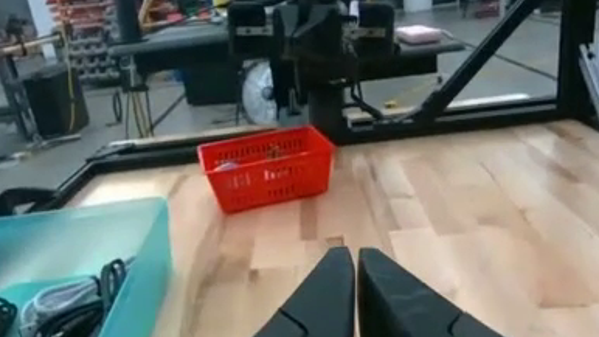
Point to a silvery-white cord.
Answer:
(58,297)

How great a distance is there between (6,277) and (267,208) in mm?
266

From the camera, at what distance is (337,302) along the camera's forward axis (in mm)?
77

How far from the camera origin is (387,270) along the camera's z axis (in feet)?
0.298

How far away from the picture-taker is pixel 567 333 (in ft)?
1.067

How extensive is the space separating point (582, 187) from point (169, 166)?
1.706 feet

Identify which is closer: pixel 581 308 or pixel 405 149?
pixel 581 308

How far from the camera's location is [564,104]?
0.720 metres

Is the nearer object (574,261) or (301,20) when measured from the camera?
(574,261)

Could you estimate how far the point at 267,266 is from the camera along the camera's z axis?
45.4 centimetres

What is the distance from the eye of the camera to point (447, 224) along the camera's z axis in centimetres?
48.1

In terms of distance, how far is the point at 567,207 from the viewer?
0.478m

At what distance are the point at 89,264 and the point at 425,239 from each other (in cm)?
33.1

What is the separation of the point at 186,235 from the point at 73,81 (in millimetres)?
3548

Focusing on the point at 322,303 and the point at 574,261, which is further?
the point at 574,261

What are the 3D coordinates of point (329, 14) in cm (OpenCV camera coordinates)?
(3.2, -16.2, 53.4)

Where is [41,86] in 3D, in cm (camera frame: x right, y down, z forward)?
(-181.5, -57.6, 356.3)

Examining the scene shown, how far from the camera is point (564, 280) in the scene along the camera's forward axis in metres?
0.374
